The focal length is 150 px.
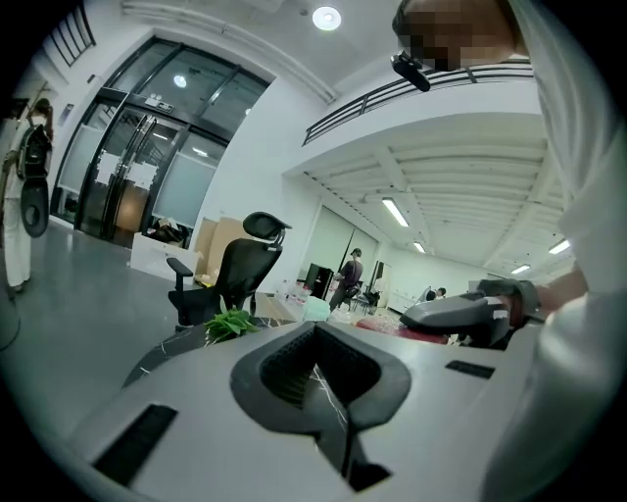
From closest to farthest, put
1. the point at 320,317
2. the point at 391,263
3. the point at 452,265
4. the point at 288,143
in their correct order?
the point at 320,317 → the point at 288,143 → the point at 452,265 → the point at 391,263

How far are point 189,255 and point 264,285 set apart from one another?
1627mm

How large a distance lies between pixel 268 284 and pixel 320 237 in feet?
5.677

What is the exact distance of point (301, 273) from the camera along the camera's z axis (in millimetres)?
3653

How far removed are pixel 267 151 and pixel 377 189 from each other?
7.357 ft

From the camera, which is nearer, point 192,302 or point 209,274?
point 192,302

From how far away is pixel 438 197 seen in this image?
2.011m

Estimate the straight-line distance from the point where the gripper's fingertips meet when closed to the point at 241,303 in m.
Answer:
0.904

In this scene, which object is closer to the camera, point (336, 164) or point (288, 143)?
point (336, 164)

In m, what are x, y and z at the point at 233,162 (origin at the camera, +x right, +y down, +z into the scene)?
(-1.411, -1.559, 2.192)

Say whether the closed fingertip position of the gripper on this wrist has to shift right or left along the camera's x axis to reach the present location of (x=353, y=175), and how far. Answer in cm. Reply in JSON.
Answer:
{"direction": "right", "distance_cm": 70.7}

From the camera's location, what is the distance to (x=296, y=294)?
334.0 cm

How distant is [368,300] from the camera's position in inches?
188.35

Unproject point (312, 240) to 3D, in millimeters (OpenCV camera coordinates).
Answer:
(-48, -252, 3654)

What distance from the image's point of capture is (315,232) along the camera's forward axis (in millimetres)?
3691

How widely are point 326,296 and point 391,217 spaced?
8.694 ft

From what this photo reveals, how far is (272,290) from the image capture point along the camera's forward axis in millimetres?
3181

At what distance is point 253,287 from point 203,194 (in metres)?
2.379

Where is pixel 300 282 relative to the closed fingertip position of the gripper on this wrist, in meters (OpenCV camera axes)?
(-0.351, 0.752, 3.541)

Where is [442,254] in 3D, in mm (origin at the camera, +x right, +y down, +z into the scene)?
(4540, 128, 4285)

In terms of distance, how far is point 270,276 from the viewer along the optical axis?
308.6cm

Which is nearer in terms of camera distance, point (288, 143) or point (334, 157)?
point (334, 157)

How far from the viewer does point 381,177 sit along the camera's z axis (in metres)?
2.211

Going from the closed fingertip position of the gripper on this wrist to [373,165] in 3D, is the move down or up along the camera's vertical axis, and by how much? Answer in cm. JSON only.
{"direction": "up", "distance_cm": 136.5}

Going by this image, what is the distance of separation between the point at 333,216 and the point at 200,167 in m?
3.235

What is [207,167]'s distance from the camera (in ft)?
7.103

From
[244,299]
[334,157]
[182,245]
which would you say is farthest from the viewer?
[182,245]
